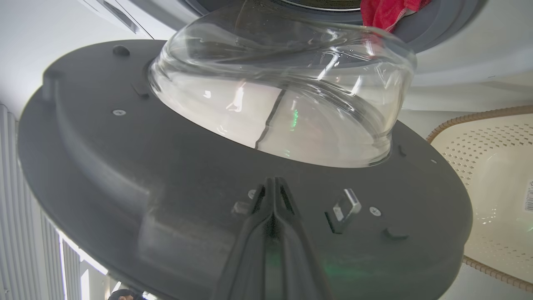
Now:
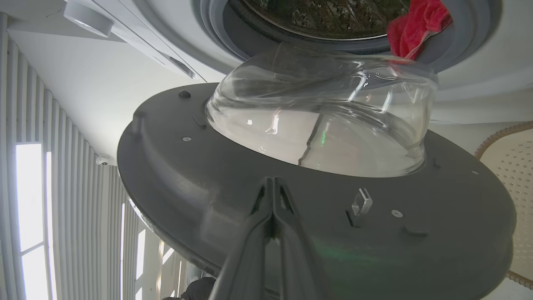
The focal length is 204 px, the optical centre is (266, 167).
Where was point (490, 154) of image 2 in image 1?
[438, 140]
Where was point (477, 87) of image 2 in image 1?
[442, 76]
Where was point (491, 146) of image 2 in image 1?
[438, 133]
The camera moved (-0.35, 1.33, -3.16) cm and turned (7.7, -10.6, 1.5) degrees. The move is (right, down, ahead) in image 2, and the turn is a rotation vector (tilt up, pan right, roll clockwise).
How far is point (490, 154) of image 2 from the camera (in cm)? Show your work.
Match in image 1: (438, 140)
Lens distortion: too large to triangulate
Estimated depth: about 53.5 cm
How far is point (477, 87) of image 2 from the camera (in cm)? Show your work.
Match in image 1: (442, 76)
Lens distortion: too large to triangulate
Estimated depth: about 29.2 cm
